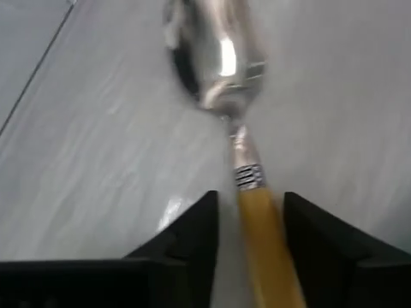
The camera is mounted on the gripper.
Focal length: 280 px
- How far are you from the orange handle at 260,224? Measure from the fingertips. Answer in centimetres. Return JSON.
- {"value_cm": 1.5}
